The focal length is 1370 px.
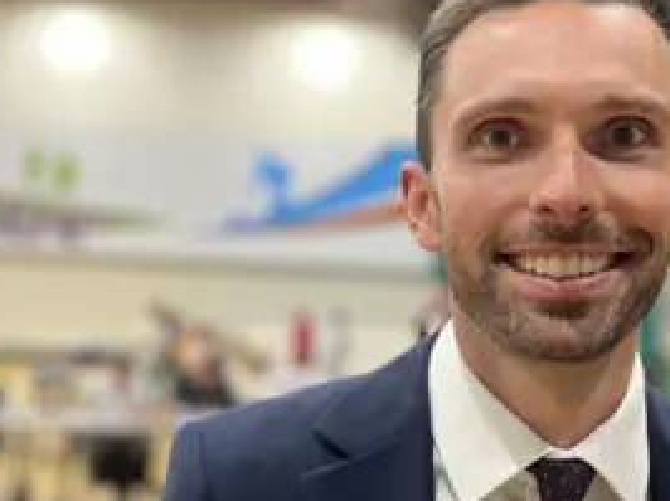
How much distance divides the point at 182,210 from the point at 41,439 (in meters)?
4.50

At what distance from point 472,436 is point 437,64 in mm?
332

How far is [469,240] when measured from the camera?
1144mm

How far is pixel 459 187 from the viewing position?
1149mm

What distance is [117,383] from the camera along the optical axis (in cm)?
1003

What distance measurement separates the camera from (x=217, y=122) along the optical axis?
15237 millimetres

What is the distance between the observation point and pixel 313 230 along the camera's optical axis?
14.9m

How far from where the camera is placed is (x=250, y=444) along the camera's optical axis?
48.1 inches

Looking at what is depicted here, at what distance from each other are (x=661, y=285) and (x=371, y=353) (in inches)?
52.0

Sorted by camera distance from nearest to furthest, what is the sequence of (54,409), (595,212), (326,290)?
(595,212), (54,409), (326,290)

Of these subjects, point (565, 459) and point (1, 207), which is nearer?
point (565, 459)

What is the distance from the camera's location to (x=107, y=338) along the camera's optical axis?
14979 millimetres

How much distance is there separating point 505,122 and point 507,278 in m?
0.13

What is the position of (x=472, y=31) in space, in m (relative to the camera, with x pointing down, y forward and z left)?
(-0.19, 1.17, -0.12)

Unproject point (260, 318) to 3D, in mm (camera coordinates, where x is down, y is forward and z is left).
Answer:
(744, 14914, 817)

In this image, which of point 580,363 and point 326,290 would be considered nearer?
point 580,363

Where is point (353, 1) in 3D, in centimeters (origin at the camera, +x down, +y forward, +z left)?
(-211, 1163, -15)

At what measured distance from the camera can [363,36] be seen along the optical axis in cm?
1364

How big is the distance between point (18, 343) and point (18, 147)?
2.16m

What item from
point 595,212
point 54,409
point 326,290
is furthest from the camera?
point 326,290

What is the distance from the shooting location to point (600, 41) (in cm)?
115

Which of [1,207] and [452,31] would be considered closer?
[452,31]

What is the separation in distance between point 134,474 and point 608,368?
8.66 meters
